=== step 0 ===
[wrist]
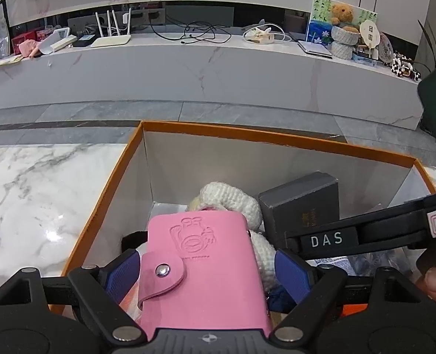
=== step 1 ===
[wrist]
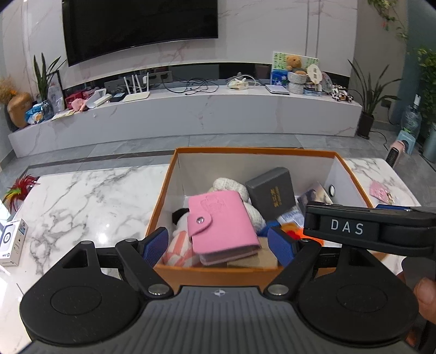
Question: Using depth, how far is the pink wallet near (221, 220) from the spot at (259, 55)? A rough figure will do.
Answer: roughly 58 inches

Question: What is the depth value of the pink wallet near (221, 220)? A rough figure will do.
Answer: roughly 9 inches

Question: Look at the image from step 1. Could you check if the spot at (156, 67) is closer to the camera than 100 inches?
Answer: yes

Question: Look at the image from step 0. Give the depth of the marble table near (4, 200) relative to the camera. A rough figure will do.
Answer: roughly 12 inches

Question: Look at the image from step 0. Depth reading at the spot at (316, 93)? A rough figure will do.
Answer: roughly 51 inches

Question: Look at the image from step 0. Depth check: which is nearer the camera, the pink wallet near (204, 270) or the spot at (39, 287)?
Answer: the spot at (39, 287)

